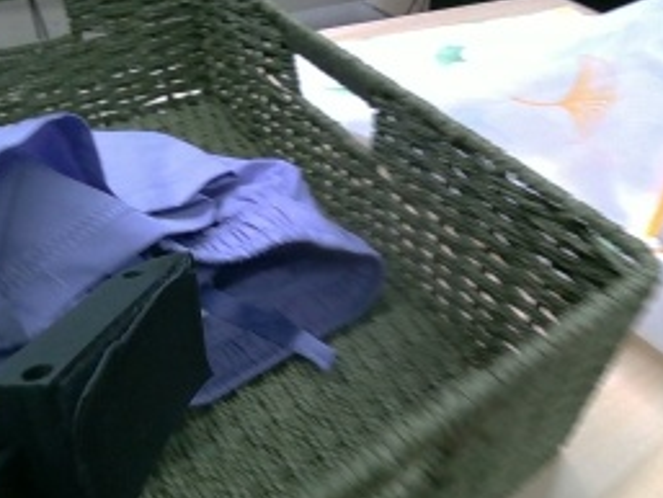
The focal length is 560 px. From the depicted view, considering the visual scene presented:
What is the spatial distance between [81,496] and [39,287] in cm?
13.8

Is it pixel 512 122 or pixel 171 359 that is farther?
pixel 512 122

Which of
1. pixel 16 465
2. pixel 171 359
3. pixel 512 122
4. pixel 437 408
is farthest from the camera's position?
pixel 512 122

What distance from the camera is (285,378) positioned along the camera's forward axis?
27.3 cm

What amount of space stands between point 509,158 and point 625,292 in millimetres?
71

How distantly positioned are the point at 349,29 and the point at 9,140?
0.482 meters

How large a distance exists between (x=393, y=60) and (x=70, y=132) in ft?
1.292

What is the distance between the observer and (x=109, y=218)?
20.6cm

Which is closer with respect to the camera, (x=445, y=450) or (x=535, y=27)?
(x=445, y=450)

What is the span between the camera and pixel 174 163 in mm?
276

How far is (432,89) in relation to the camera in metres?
0.500

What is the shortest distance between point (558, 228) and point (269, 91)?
0.232 meters

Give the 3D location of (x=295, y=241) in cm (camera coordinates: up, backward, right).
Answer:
(0.3, -24.4, -1.5)

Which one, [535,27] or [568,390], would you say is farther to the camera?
[535,27]

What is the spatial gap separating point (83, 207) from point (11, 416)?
0.494 feet

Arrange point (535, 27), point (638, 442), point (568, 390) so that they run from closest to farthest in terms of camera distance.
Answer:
point (568, 390) < point (638, 442) < point (535, 27)

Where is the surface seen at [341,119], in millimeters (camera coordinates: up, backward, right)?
(104, -453, 9)

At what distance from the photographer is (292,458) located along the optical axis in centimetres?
24.5

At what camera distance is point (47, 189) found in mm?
197

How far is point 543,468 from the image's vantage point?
246mm

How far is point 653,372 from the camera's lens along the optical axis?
280 mm

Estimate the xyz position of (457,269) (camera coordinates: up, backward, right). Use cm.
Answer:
(-1.0, -25.7, 5.9)

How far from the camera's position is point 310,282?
0.300 metres
